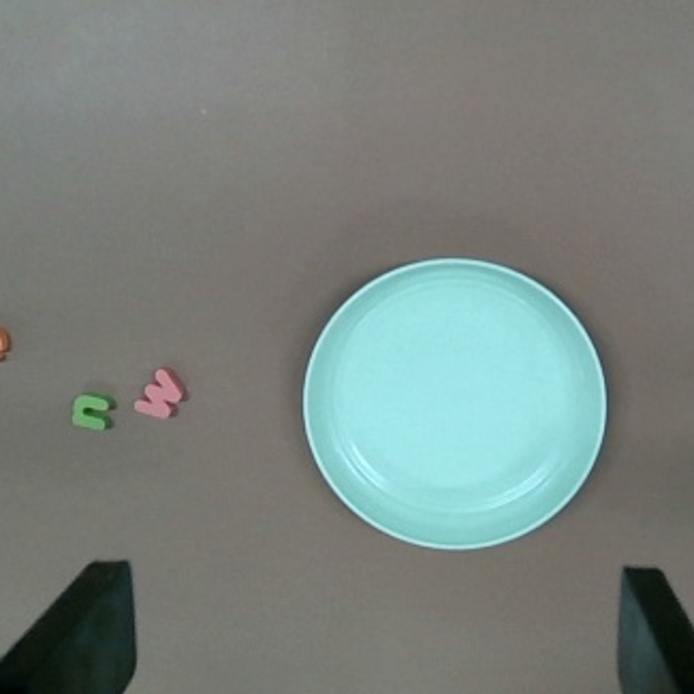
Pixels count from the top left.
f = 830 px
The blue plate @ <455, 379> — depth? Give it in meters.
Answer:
The camera is 0.560m from the blue plate @ <455, 379>.
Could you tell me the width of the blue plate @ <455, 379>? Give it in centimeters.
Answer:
My estimate is 19.8cm.
